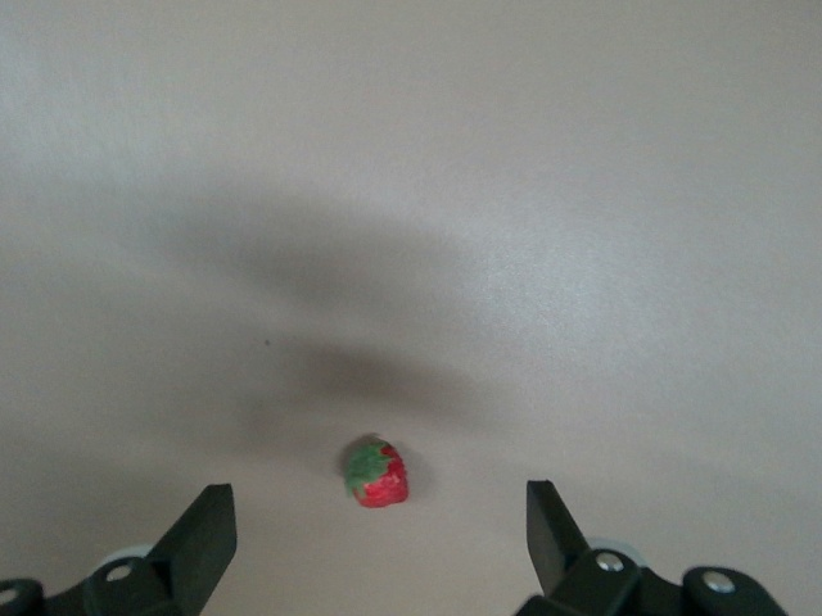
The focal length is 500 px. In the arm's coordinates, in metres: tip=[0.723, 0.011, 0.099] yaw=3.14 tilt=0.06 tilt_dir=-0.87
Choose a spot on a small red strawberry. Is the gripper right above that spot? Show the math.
Small red strawberry: pixel (375, 469)
Where the gripper would land: (400, 406)
Error right in the image ≈ -0.012 m
Error up in the image ≈ -0.025 m
Image right, in the arm's axes = (cos(yaw), sin(yaw)) = (cos(3.14), sin(3.14)) = (-1.000, 0.002)
Image up, in the arm's axes = (-sin(yaw), cos(yaw)) = (-0.002, -1.000)
Move = error right × image right + error up × image up = -0.012 × (-1.000, 0.002) + (-0.025) × (-0.002, -1.000) = (0.012, 0.025) m
Goal = tip + move = (0.723, 0.011) + (0.012, 0.025) = (0.735, 0.036) m
Length of the move = √(0.012² + 0.025²) = 0.028 m
Lined up (within 0.02 m)? 0.028 ≥ 0.02, so no
